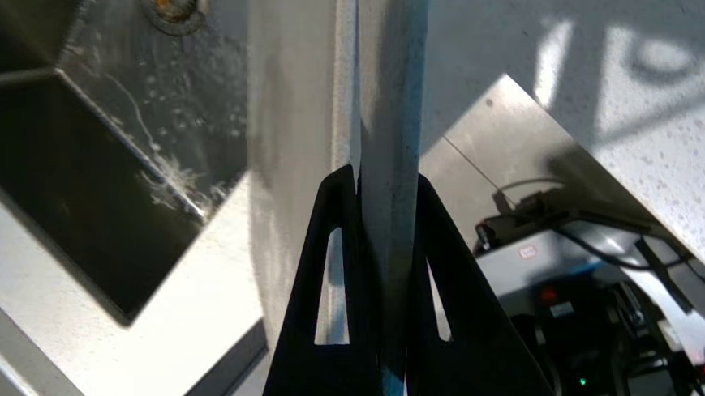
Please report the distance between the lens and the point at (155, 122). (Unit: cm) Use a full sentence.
The point at (155, 122) appears at a camera distance of 79.5 centimetres.
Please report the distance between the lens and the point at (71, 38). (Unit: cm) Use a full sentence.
The point at (71, 38) appears at a camera distance of 73.9 centimetres.
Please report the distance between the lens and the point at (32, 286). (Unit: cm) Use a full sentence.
The point at (32, 286) appears at a camera distance of 63.3 centimetres.
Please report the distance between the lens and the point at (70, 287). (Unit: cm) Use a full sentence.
The point at (70, 287) appears at a camera distance of 61.2 centimetres.
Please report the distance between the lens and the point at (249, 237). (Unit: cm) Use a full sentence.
The point at (249, 237) appears at a camera distance of 47.1 centimetres.
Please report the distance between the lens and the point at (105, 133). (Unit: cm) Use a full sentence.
The point at (105, 133) appears at a camera distance of 82.4 centimetres.
